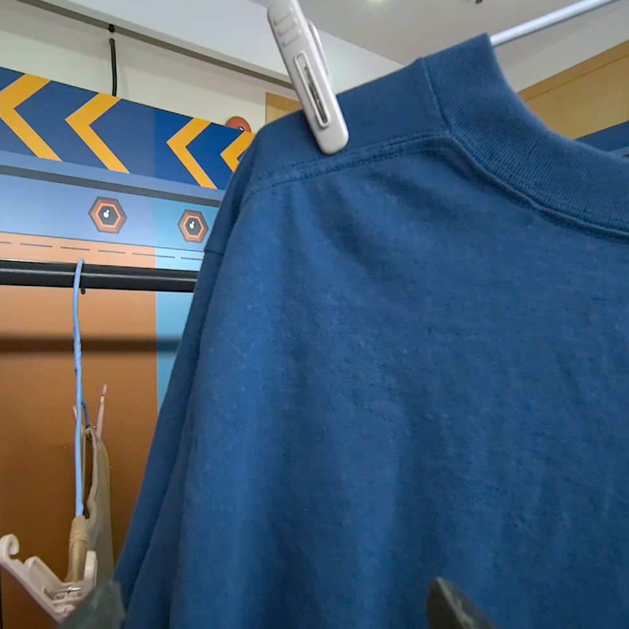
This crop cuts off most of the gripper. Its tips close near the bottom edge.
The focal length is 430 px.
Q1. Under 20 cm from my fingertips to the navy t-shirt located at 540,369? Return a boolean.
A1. true

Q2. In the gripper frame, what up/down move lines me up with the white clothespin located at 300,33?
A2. up: 11.9 cm

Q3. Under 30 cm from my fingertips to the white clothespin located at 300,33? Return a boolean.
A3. true

